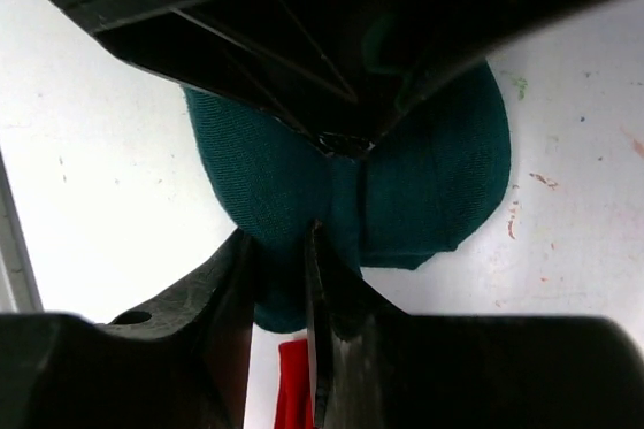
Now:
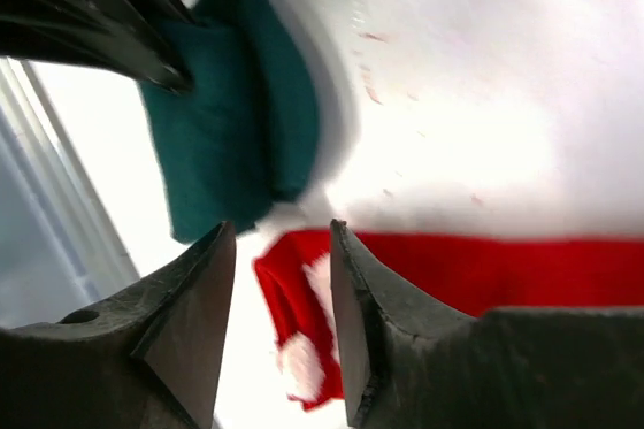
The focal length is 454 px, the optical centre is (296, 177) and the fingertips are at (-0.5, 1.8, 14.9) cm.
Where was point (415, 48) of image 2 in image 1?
[581, 207]
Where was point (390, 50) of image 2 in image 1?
[554, 198]
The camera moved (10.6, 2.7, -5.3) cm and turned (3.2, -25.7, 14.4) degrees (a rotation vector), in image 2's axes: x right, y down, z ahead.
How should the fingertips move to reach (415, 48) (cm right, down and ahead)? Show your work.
In image 1: (581, 207)
Lens distortion: small
Corrected for the turn = (581, 207) rotated by (-3.2, 25.7, -14.4) degrees = (1017, 107)
Parallax in x = 1017 - 415 = 602 px
Pixels from centre = 1017 - 296 = 721 px
Depth = (focal length * move right - pixels from centre * move ahead) / parallax = (454 * 10.6 - 721 * (-5.3)) / 602 = (4812.4 - (-3821.3)) / 602 = 8633.7 / 602 = 14.3 cm
Right of the camera = (x - centre x) * depth / focal length = (415 - 296) * 14.3 / 454 = 3.7 cm
Down from the camera = (y - centre y) * depth / focal length = (48 - 177) * 14.3 / 454 = -4.1 cm
From the fingertips = (right, down, depth) - fingertips = (3.7, -4.1, 14.3) - (-0.5, 1.8, 14.9) = (4.2, -5.9, -0.6) cm
Between the fingers? no
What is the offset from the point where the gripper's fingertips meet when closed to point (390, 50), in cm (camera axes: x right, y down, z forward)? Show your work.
In image 1: (554, 198)
Lens distortion: small
Corrected for the turn = (554, 198) rotated by (-3.2, 25.7, -14.4) degrees = (948, 107)
Parallax in x = 948 - 390 = 558 px
Pixels from centre = 948 - 296 = 652 px
Depth = (focal length * move right - pixels from centre * move ahead) / parallax = (454 * 10.6 - 652 * (-5.3)) / 558 = (4812.4 - (-3455.6)) / 558 = 8268 / 558 = 14.8 cm
Right of the camera = (x - centre x) * depth / focal length = (390 - 296) * 14.8 / 454 = 3.1 cm
Down from the camera = (y - centre y) * depth / focal length = (50 - 177) * 14.8 / 454 = -4.1 cm
From the fingertips = (right, down, depth) - fingertips = (3.1, -4.1, 14.8) - (-0.5, 1.8, 14.9) = (3.6, -5.9, -0.1) cm
Between the fingers? no
